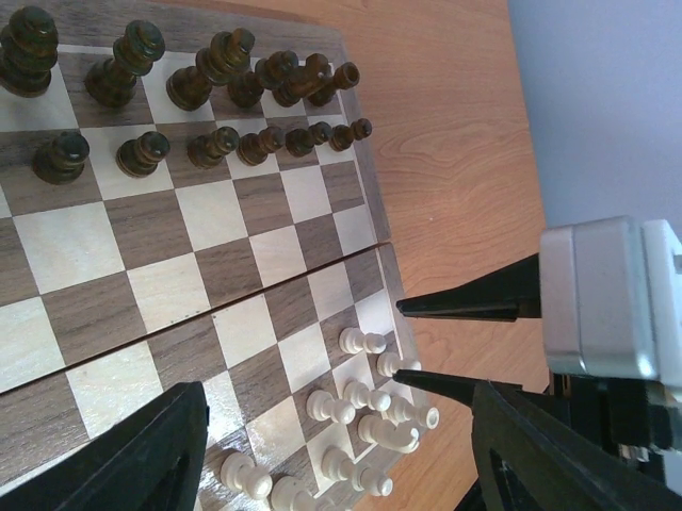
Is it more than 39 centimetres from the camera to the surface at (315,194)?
no
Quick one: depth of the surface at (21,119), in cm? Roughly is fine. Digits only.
15
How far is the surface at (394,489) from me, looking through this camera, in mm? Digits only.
312
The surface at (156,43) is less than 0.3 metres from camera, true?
yes
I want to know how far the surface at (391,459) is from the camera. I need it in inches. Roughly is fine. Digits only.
11
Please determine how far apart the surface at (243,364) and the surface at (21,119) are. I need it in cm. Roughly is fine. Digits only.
14
